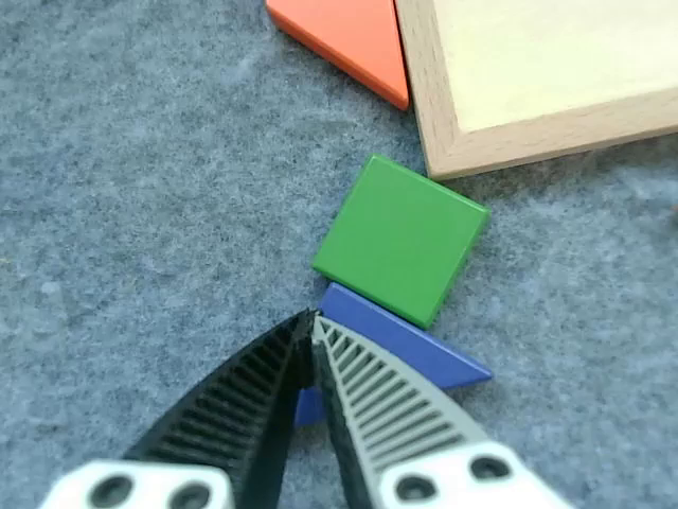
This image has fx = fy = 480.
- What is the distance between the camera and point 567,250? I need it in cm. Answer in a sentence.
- The distance from the camera to point 567,250 is 12.9cm.
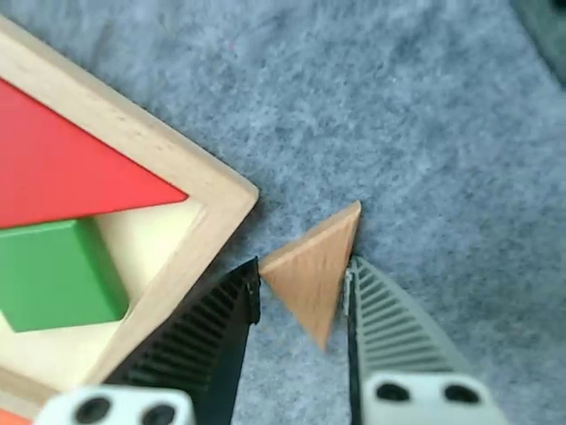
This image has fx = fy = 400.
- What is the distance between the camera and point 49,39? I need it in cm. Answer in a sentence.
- The distance from the camera to point 49,39 is 9.5cm.
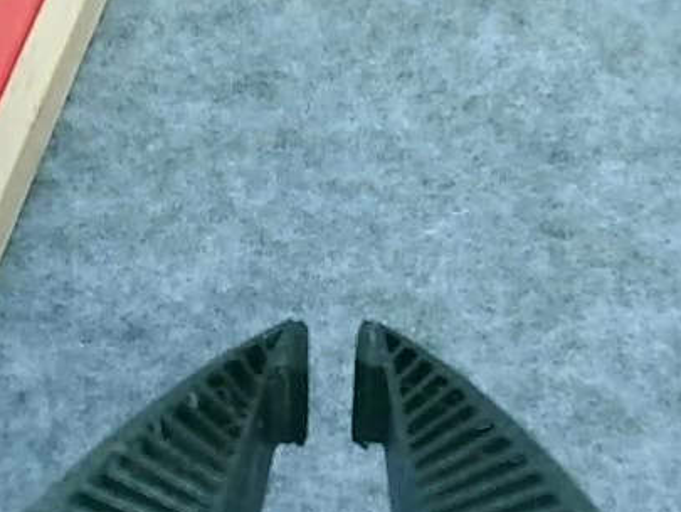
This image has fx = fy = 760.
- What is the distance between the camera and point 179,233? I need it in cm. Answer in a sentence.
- The distance from the camera to point 179,233 is 16.5cm.
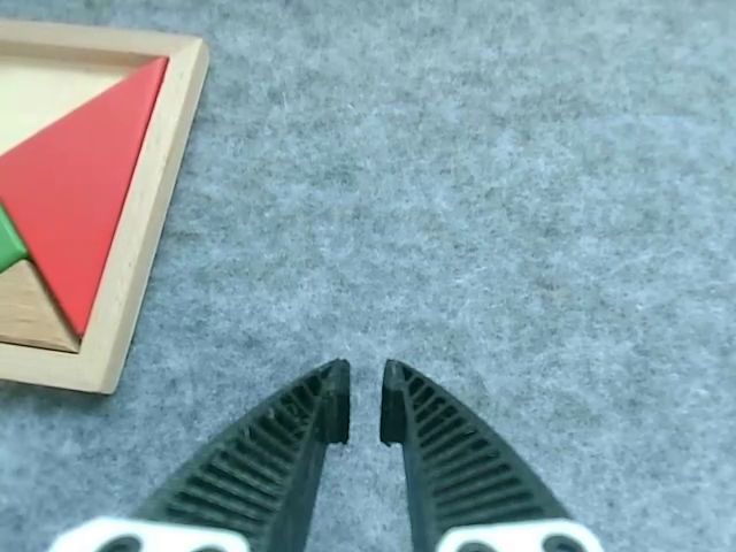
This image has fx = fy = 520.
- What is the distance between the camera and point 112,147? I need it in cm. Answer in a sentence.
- The distance from the camera to point 112,147 is 16.6cm.
